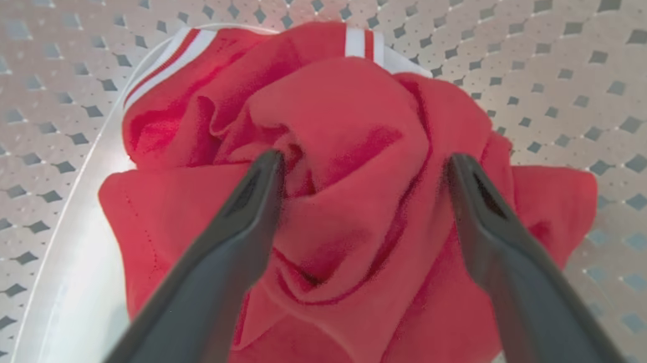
Prompt: When you look at this photo, can you tell me which of the two, the spot at pixel (601,35) or the spot at pixel (467,198), is positioned farther away from the camera that took it? Answer in JSON.
Response: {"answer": "spot at pixel (601,35)"}

Prompt: With the spot at pixel (1,99) as zero, what's the depth of the spot at pixel (496,58), in cm? Answer in JSON.
Response: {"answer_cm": 3.7}

Prompt: Is it more than 8 cm from the camera to the spot at pixel (586,87)? Answer in JSON.
Response: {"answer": true}

Prompt: The spot at pixel (586,87) is how far from the spot at pixel (467,198), in cm? Answer in JSON.
Response: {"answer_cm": 8.3}

Prompt: I want to know how far the spot at pixel (32,103) is from the camera. Give it in cm. Answer in JSON.
Response: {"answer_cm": 13.0}

Prompt: What distance separates the spot at pixel (644,350) from the camera, in cm? Answer in JSON.
Response: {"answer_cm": 12.9}

